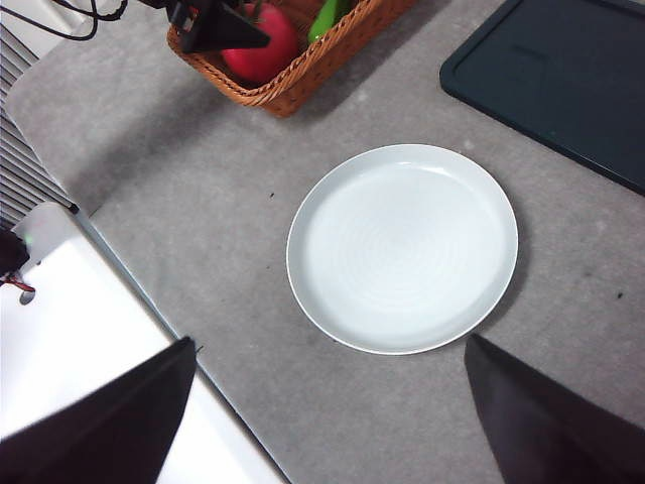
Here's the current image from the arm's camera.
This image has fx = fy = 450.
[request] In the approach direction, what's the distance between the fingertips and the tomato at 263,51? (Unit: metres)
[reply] roughly 0.383 metres
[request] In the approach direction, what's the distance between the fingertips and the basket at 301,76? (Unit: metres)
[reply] roughly 0.348 metres
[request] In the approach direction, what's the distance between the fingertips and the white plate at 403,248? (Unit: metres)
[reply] roughly 0.245 metres
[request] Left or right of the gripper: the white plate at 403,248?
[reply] right
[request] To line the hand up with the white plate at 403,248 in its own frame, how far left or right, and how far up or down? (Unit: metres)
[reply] right by 0.060 metres, down by 0.070 metres
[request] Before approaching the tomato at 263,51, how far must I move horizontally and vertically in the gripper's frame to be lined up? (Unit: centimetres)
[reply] left by 6.6 centimetres, up by 8.3 centimetres
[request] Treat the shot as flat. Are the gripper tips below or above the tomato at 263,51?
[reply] below
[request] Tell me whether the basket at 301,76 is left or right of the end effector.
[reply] left
